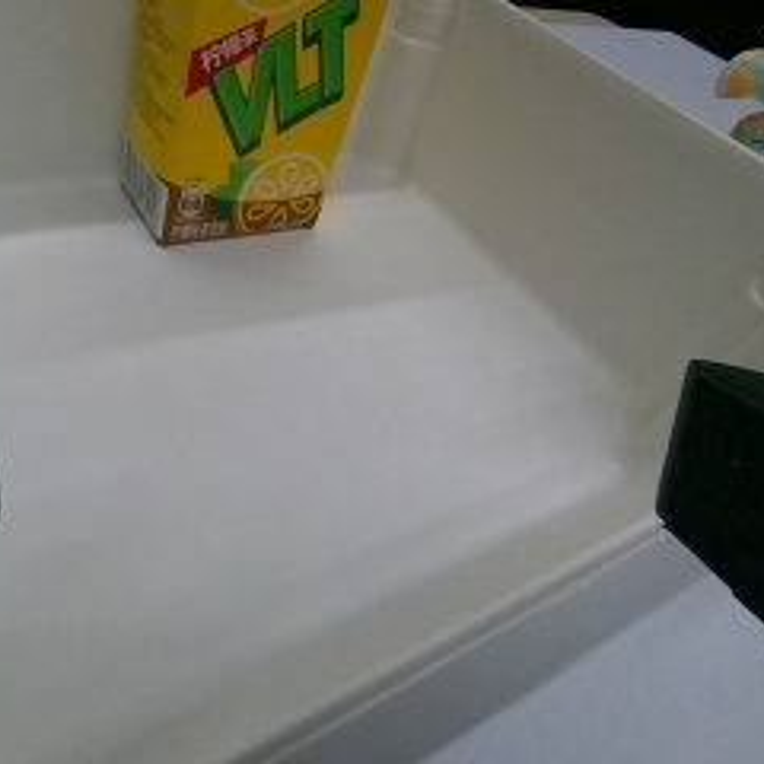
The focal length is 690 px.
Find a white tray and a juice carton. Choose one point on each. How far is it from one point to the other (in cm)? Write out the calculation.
White tray: at (332, 418), depth ≈ 20.0 cm
Juice carton: at (246, 65), depth ≈ 20.1 cm
Offset in the image plane ≈ 10.6 cm
Depth offset = 20.1 − 20.0 = 0.1 cm
Distance = √(offset in the image plane² + depth offset²) = √(10.6² + 0.1²) = 10.6 cm
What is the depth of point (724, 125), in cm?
46.1
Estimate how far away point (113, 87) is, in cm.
23.5
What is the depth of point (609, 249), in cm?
23.0
